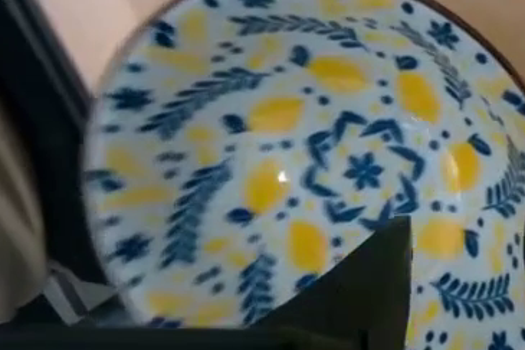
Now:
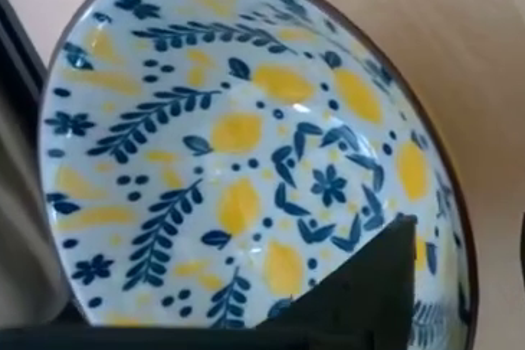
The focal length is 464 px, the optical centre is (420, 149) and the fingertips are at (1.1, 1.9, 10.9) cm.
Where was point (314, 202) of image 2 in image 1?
[345, 185]
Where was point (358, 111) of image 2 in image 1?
[412, 109]
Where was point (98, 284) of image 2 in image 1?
[137, 262]
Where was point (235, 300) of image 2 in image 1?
[261, 276]
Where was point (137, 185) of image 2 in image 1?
[174, 162]
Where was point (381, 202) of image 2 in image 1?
[418, 190]
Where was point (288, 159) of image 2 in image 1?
[323, 143]
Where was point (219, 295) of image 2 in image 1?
[246, 273]
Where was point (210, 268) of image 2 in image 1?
[236, 246]
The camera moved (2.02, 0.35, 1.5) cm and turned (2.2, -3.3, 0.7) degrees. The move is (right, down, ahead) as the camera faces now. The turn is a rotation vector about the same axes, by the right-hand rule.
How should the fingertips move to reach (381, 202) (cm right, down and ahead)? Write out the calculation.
In image 1: (418, 190)
Lens distortion: small
Without the rotation = (418, 190) rotated by (-2.2, 3.3, -0.7) degrees = (445, 208)
Disparity in x = 445 − 381 = 64 px
Pixels from centre = 445 − 420 = 25 px
Depth = (focal length × move right − pixels from centre × move ahead) ÷ disparity = (464 × 2.02 − 25 × 1.5) ÷ 64 = (937.28 − 37.5) ÷ 64 = 899.78 ÷ 64 = 14.1 cm
Right of the camera = (x − centre x) × depth ÷ focal length = (381 − 420) × 14.1 ÷ 464 = -1.2 cm
Down from the camera = (y − centre y) × depth ÷ focal length = (202 − 149) × 14.1 ÷ 464 = 1.6 cm
From the fingertips = (right, down, depth) − fingertips = (-1.2, 1.6, 14.1) − (1.1, 1.9, 10.9) = (-2.3, -0.3, 3.2) cm
Between the fingers? no
